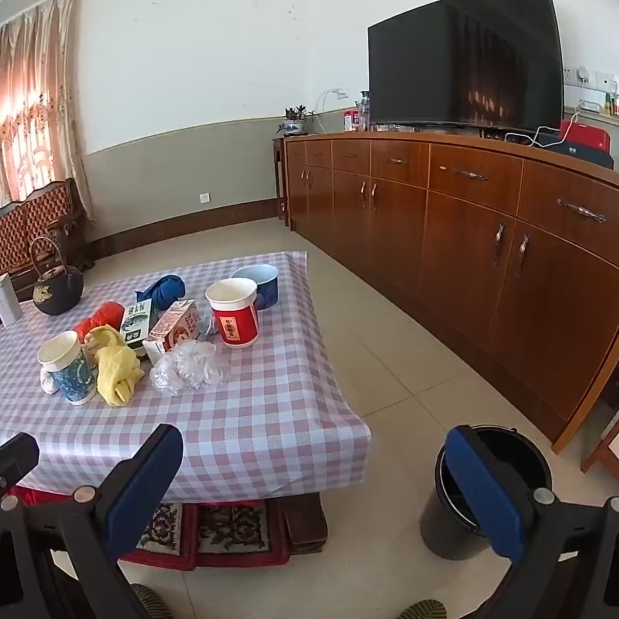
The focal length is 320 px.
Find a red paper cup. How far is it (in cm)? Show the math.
Location: (231, 298)
Endpoints: (231, 278), (233, 347)
Apparent span = √((233 - 231)² + (347 - 278)²) = 69 px
Physical span ≈ 9.7 cm
Distance = focal length · physical span / apparent span = 320 · 9.7 / 69 = 45.0 cm
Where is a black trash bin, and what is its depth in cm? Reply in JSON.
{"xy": [450, 532], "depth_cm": 45.4}
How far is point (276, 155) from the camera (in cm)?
242.9
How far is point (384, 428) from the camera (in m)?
0.850
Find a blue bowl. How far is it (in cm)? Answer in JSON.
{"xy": [268, 282], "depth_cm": 48.7}
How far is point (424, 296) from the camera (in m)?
1.178
